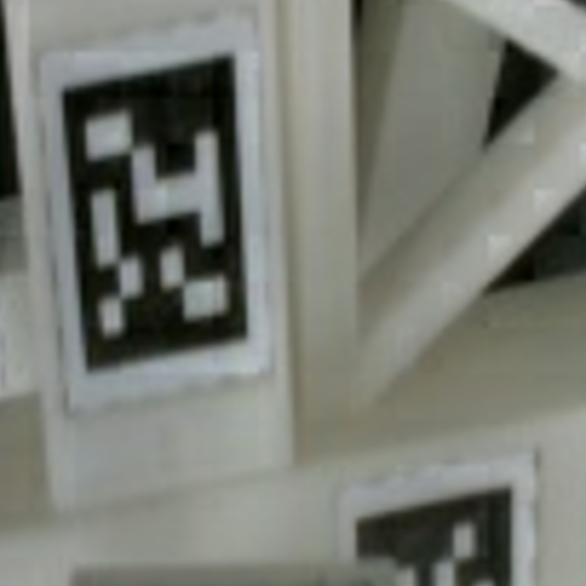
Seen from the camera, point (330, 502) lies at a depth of 10.1 cm.
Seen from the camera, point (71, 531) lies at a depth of 9.7 cm.
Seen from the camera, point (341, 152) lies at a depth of 10.1 cm.
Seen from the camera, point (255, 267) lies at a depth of 9.6 cm.
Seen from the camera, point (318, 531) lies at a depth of 10.1 cm.
